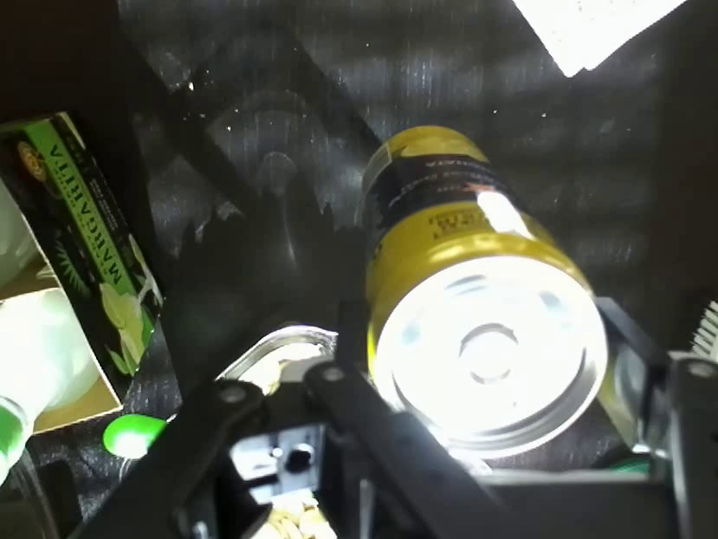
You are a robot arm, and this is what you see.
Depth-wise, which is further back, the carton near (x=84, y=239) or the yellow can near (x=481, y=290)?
carton

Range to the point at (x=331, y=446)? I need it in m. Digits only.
0.108

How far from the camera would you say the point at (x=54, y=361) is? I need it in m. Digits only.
0.245

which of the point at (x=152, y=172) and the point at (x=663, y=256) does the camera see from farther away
point at (x=663, y=256)

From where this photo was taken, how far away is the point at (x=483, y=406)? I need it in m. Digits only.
0.149

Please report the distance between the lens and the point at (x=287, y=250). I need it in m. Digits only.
0.361

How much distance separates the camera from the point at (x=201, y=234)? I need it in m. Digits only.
0.351

